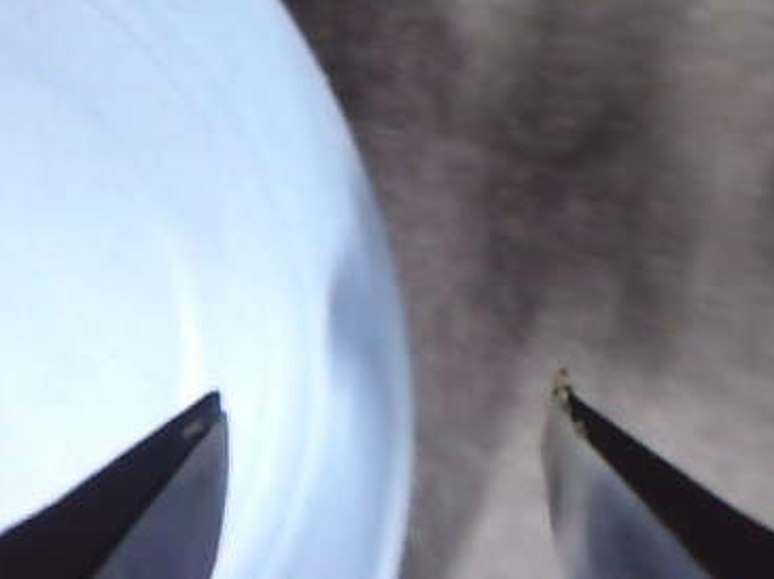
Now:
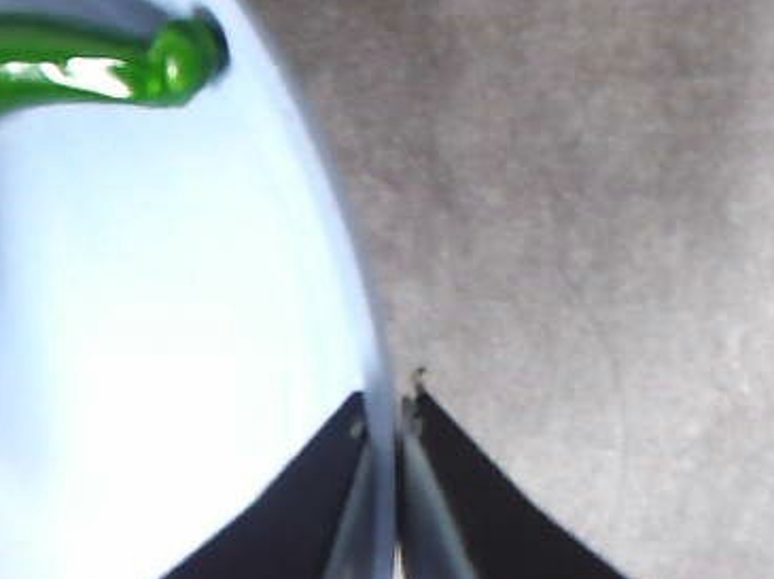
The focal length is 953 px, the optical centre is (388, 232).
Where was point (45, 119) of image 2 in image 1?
out of view
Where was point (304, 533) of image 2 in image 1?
on the gripper
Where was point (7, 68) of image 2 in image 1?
out of view
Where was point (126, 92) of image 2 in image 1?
out of view
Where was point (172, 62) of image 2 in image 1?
out of view
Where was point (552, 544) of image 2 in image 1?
on the gripper
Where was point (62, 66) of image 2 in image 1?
out of view
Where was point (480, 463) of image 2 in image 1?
on the gripper
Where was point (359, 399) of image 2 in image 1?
on the gripper
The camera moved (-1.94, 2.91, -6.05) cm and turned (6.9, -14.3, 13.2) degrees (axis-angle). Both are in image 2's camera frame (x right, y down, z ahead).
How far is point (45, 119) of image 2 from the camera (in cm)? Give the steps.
In image 1: out of view, so can't triangulate
Depth by eye ≈ 16.9 cm
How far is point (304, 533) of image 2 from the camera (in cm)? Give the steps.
In image 1: it moves with the camera, so can't triangulate
Depth by eye ≈ 9.1 cm
